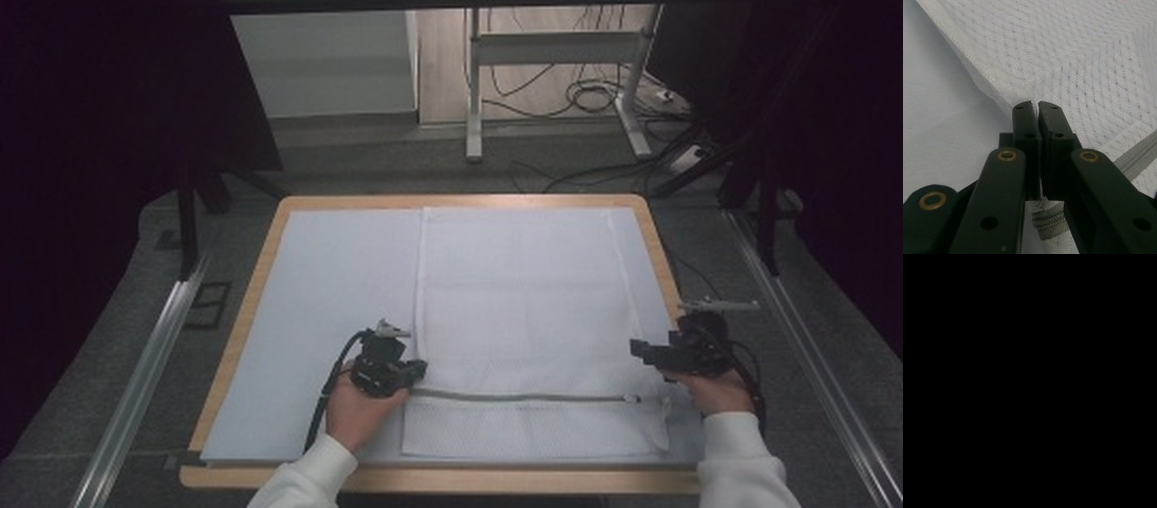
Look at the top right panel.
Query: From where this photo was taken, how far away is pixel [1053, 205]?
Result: 3.8 in
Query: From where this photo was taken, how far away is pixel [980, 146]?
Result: 4.7 in
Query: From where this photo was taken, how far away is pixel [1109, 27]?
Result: 6.8 in
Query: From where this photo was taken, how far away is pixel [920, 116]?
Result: 4.5 in
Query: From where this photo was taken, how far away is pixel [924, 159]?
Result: 4.3 in
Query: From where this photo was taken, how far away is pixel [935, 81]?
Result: 4.8 in
